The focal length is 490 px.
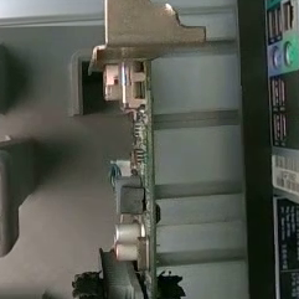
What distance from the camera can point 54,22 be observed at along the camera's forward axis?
10.57 inches

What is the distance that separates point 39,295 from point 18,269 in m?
0.02

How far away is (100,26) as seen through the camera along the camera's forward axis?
0.27 metres

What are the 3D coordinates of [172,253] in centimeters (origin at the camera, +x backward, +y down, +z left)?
(-28.4, 6.0, -1.3)

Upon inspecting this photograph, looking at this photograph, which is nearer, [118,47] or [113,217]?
[118,47]

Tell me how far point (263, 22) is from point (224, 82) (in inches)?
1.50

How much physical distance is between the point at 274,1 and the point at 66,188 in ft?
0.48

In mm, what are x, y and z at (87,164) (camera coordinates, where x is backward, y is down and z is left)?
(-270, 8, 35)

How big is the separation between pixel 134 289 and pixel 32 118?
151 mm

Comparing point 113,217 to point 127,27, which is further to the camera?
point 113,217

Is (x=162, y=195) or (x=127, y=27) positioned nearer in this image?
(x=127, y=27)

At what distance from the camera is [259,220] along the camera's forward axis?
0.27m

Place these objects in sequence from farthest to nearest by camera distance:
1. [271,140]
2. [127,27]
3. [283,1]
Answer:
1. [271,140]
2. [283,1]
3. [127,27]

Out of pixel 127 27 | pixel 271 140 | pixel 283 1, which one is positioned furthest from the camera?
pixel 271 140

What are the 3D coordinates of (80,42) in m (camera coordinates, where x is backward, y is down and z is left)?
(-0.266, -0.058, 0.038)

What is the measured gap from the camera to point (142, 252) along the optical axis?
0.15 metres

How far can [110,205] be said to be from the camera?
0.895 feet

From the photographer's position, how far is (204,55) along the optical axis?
0.913 ft

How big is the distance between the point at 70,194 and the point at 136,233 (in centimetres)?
12.5

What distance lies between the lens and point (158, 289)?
14.3cm

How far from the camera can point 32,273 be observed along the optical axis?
0.885 feet

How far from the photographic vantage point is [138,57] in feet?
0.43

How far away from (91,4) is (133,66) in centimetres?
14.7
